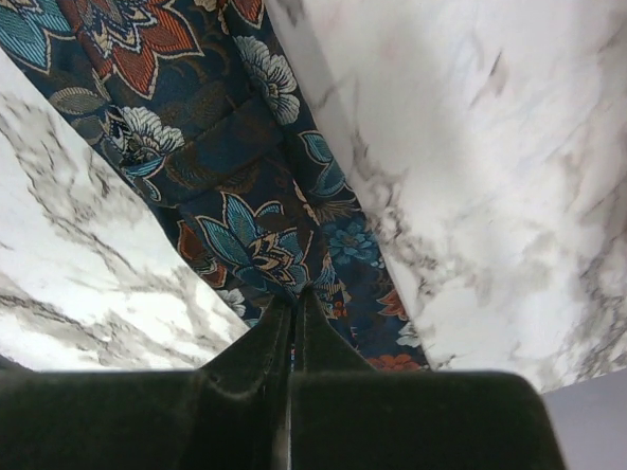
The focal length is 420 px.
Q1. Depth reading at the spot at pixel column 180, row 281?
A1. Its depth is about 18.5 centimetres.

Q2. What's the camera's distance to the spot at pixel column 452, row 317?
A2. Around 22.1 centimetres.

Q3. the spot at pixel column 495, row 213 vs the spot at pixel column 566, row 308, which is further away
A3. The spot at pixel column 566, row 308 is further.

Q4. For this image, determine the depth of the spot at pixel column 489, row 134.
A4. That's 15.0 centimetres.

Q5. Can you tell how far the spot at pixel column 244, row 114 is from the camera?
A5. That's 11.5 centimetres.

